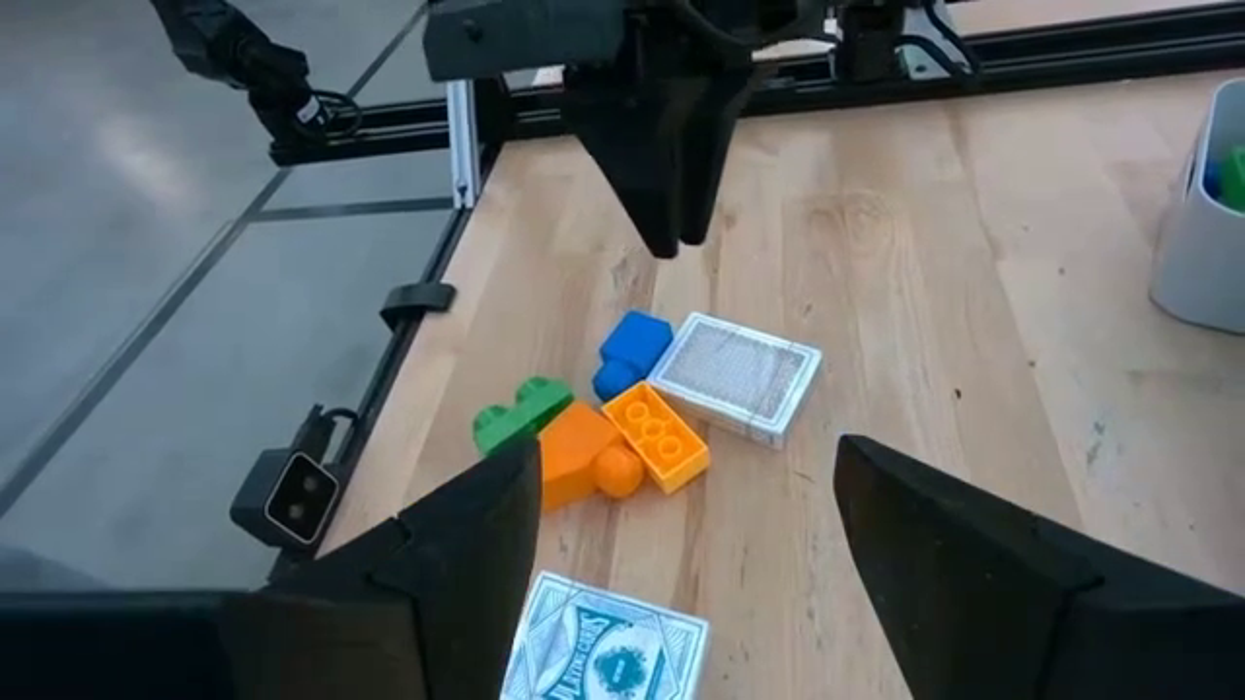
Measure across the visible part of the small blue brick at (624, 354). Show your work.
True size: about 3.5 cm
Endpoints: (605, 340), (649, 372)
Size in the image = sqrt((649 - 605)^2 + (372 - 340)^2) = 54 px
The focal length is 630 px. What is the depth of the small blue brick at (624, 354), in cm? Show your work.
Distance = focal length * true size / size in the image = 630 * 3.5 / 54 = 40.8 cm
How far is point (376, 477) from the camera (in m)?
0.405
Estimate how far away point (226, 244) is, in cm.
229.5
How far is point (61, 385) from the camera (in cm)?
193.8
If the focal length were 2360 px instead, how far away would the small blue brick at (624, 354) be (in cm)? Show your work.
Distance = focal length * true size / size in the image = 2360 * 3.5 / 54 = 153.0 cm
